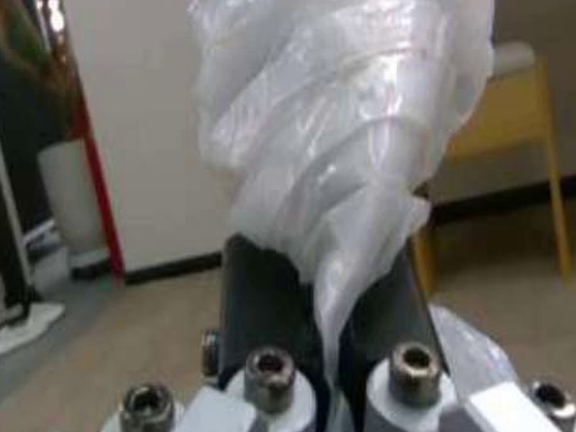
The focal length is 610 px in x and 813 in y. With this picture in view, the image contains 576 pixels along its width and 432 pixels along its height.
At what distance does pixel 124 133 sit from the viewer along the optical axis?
7.614ft

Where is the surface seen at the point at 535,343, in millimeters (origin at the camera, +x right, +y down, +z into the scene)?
(491, 191, 1250)

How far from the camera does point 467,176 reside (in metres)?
1.944

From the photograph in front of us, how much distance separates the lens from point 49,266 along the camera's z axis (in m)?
3.052

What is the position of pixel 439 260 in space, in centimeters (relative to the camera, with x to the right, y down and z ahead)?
(42.2, 9.3, 174.2)

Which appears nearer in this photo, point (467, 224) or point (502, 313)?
point (502, 313)

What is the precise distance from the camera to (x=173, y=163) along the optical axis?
2.277 metres

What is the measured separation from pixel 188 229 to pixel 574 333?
1.432 meters

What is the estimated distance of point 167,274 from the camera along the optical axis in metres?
2.388

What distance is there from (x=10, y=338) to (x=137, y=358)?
2.466 feet

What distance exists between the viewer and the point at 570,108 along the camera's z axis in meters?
1.805

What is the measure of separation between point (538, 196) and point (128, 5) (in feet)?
4.861

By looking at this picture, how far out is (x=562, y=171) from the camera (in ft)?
6.039

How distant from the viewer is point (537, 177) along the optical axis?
1885mm

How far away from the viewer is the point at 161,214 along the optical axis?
7.660 feet

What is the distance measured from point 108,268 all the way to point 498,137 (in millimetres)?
1809

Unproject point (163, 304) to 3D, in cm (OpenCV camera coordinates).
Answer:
(-44.4, 23.4, 214.0)

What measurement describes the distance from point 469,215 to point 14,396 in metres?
1.479

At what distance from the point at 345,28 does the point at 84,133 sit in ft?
8.647
